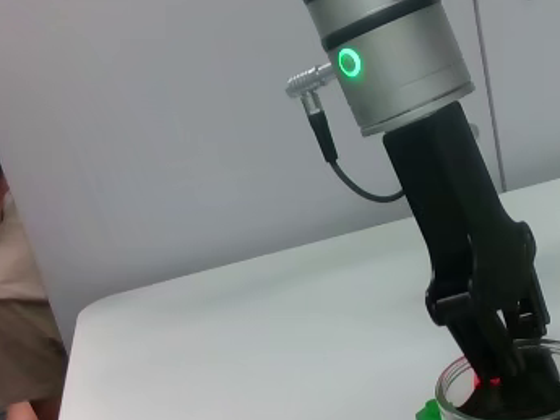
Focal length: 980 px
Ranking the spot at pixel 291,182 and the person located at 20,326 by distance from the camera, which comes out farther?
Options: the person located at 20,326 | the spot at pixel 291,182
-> the person located at 20,326
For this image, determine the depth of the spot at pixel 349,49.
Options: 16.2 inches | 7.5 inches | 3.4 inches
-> 16.2 inches
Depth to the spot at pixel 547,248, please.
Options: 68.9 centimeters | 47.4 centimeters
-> 68.9 centimeters
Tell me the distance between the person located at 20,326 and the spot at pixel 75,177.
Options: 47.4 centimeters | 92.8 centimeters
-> 47.4 centimeters
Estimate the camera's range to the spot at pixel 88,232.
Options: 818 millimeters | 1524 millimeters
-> 818 millimeters
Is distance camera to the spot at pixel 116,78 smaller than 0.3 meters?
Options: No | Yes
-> No
